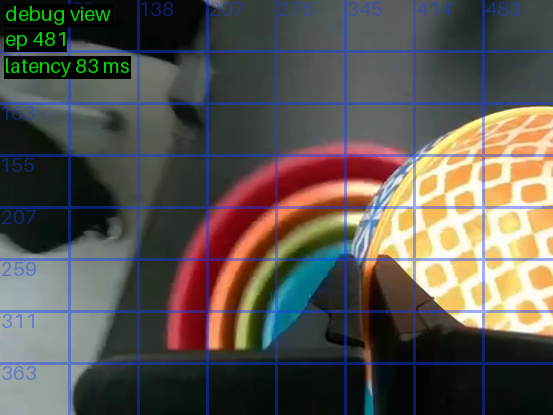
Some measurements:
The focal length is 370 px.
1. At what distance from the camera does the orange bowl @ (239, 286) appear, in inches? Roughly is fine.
10 inches
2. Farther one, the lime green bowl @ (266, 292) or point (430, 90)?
point (430, 90)
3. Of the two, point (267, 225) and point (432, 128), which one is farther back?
point (432, 128)
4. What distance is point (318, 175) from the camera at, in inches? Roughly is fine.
11 inches
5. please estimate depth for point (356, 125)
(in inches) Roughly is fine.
14 inches
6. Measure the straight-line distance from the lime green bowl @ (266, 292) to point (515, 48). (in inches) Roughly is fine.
15 inches
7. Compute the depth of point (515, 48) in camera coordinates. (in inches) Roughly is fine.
15 inches
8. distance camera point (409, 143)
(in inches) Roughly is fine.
15 inches
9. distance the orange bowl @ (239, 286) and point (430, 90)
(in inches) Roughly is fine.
12 inches
